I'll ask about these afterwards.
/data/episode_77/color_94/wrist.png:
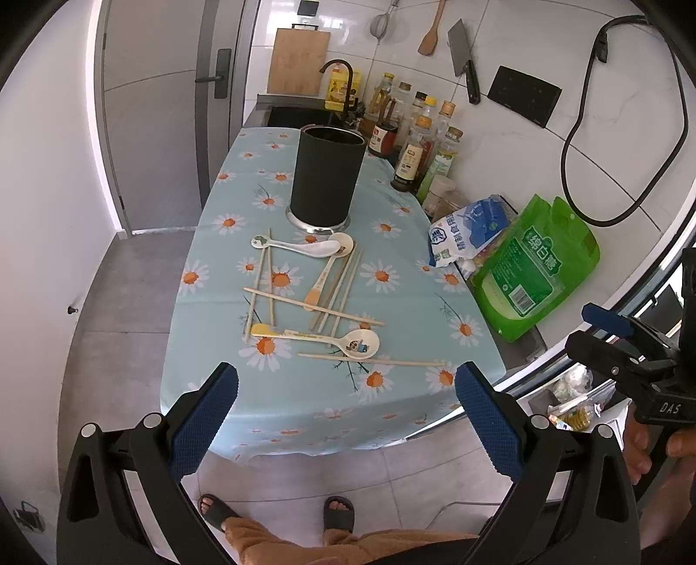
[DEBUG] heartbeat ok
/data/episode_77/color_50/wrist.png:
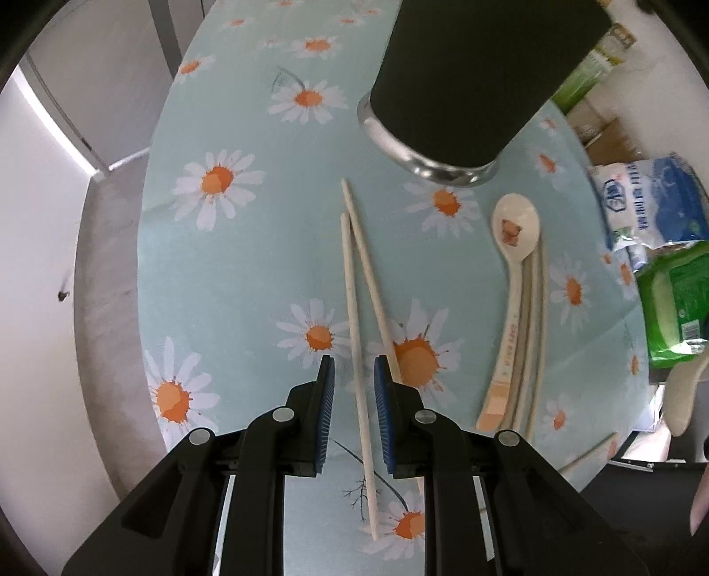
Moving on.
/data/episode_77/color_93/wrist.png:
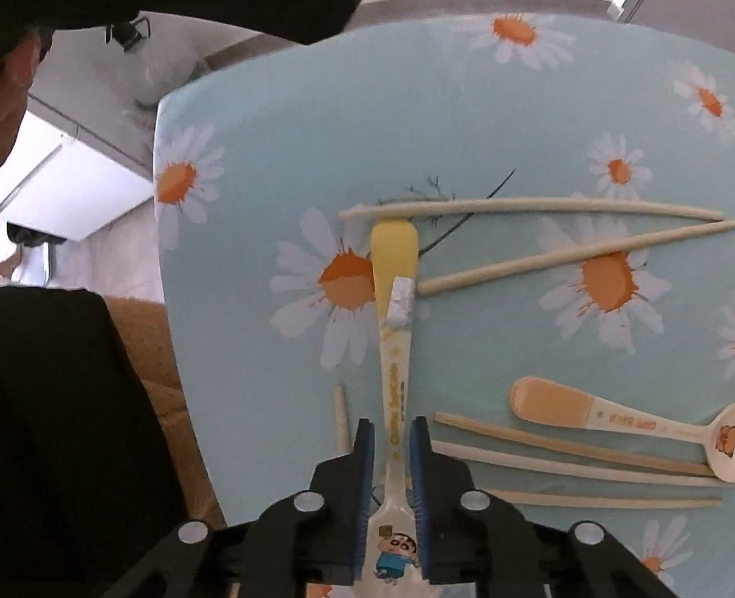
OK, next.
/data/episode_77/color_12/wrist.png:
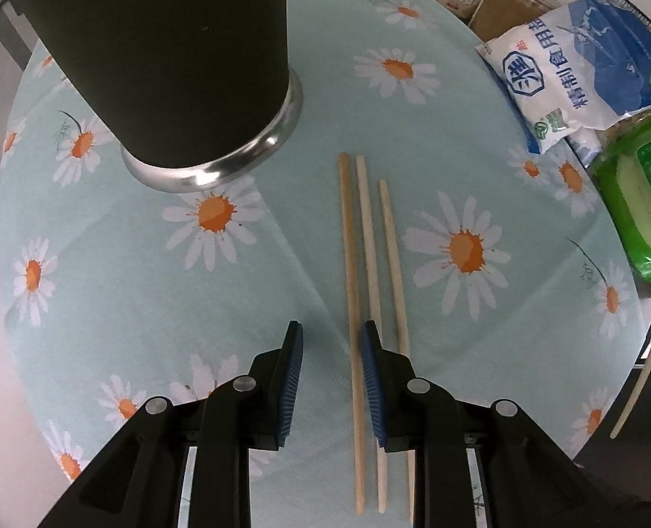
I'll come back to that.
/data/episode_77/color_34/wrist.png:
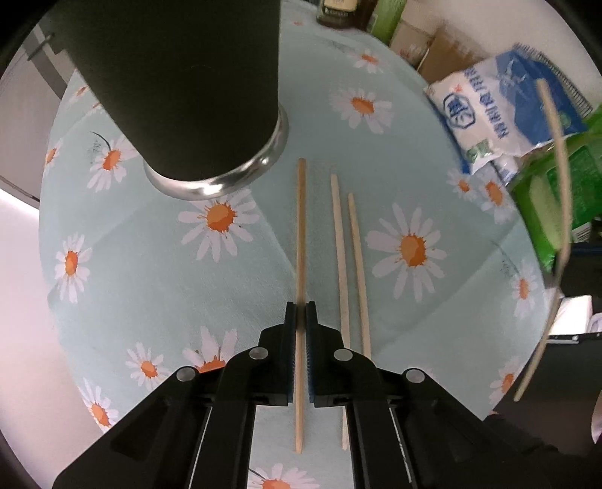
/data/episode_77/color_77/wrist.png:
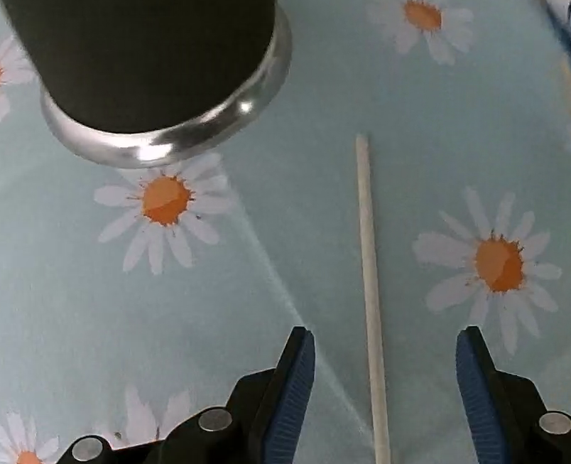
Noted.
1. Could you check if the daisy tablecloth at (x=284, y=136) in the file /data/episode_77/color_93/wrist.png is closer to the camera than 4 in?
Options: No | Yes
No
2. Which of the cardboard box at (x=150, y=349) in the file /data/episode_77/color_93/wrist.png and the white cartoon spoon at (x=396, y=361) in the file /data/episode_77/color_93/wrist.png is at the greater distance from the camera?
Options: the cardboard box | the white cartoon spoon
the cardboard box
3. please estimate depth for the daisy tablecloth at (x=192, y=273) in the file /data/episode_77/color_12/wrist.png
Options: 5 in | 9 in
5 in
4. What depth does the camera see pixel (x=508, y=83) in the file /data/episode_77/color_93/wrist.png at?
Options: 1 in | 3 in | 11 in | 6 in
6 in
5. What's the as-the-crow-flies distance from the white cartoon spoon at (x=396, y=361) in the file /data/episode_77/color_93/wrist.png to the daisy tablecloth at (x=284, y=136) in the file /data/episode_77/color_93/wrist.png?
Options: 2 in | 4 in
4 in
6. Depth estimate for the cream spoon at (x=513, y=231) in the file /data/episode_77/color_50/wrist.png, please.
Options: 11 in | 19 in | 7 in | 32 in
7 in
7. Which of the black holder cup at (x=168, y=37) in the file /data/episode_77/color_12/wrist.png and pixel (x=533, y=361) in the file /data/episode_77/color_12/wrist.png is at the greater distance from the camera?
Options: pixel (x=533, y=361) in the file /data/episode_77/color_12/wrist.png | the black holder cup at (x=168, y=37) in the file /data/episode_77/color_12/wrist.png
pixel (x=533, y=361) in the file /data/episode_77/color_12/wrist.png
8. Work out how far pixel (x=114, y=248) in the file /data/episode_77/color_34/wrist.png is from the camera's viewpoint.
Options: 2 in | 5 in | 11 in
5 in
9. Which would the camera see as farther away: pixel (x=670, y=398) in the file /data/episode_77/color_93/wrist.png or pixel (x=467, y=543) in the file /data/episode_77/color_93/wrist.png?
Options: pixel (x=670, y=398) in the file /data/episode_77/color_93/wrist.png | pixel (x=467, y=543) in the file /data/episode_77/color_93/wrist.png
pixel (x=670, y=398) in the file /data/episode_77/color_93/wrist.png
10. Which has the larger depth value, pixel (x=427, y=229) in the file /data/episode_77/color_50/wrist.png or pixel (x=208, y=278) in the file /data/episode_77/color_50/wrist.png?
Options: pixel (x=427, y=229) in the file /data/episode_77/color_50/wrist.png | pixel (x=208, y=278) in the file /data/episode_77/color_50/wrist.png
pixel (x=427, y=229) in the file /data/episode_77/color_50/wrist.png
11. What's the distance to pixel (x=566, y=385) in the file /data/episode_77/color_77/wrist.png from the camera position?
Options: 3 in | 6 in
6 in
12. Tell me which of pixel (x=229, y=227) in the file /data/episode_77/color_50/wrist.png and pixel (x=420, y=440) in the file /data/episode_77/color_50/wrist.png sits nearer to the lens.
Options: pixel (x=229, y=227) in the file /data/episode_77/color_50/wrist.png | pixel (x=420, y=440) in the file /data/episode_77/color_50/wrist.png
pixel (x=420, y=440) in the file /data/episode_77/color_50/wrist.png
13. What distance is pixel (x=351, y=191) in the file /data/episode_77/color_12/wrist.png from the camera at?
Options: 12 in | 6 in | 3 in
6 in
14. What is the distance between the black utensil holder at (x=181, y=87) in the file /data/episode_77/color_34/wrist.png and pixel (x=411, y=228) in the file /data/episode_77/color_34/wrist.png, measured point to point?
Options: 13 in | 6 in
6 in
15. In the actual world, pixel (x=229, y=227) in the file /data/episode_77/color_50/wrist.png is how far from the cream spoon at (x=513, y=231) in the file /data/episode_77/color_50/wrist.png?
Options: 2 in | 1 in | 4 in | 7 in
7 in
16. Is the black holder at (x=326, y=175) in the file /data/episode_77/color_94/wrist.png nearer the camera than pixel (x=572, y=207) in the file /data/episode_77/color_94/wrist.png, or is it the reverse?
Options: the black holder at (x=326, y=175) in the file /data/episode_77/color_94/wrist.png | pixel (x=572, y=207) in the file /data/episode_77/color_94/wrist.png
pixel (x=572, y=207) in the file /data/episode_77/color_94/wrist.png
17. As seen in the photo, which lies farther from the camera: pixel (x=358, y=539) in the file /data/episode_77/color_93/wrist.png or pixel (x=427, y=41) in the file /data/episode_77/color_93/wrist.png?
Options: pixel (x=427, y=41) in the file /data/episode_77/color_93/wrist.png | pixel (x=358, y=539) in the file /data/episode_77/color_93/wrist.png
pixel (x=427, y=41) in the file /data/episode_77/color_93/wrist.png
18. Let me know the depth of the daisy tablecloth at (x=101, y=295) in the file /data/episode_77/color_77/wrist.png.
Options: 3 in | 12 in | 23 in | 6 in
6 in
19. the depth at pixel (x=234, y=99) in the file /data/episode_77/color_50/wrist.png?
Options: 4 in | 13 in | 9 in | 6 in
6 in
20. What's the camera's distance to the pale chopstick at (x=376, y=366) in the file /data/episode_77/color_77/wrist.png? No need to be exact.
6 in.
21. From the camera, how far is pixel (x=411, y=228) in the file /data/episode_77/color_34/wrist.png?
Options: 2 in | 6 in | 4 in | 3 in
6 in
